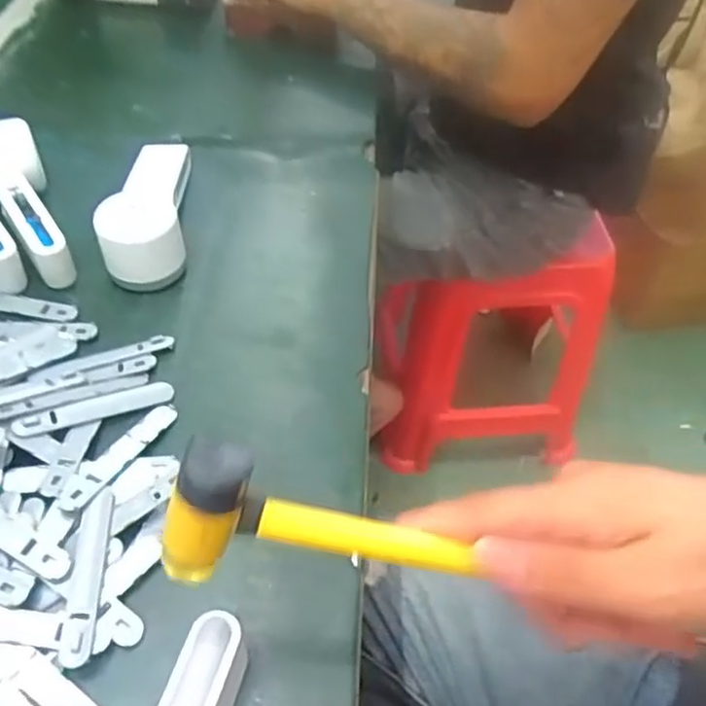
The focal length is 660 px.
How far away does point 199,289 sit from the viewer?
508 mm

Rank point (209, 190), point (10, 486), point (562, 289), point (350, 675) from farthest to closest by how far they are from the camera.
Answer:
point (562, 289) > point (209, 190) > point (10, 486) > point (350, 675)

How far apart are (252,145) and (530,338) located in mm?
900

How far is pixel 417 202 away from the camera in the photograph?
0.81 meters

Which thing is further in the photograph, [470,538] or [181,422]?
[181,422]

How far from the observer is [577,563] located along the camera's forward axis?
0.800 feet

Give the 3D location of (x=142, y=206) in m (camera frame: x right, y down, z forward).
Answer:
(-0.156, -0.108, 0.490)

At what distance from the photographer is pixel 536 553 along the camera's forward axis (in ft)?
0.82

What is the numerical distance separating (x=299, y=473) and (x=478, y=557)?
0.545ft

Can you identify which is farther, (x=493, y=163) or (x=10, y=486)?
(x=493, y=163)

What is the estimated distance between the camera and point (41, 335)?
448mm

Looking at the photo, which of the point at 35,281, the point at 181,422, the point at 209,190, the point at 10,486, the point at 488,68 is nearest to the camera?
the point at 10,486

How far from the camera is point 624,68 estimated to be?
737mm

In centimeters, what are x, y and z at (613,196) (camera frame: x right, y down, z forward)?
(33.2, -19.9, 84.5)

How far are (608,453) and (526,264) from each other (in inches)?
24.42

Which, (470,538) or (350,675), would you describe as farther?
(350,675)

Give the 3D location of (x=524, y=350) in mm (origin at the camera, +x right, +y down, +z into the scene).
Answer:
(360, -5, 1391)

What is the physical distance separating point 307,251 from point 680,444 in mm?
1067

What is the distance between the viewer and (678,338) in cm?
142.4

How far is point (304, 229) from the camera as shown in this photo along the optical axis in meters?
0.55

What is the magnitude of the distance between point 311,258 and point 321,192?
0.09m

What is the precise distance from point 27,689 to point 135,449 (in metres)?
0.13

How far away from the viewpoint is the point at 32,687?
30.9 cm
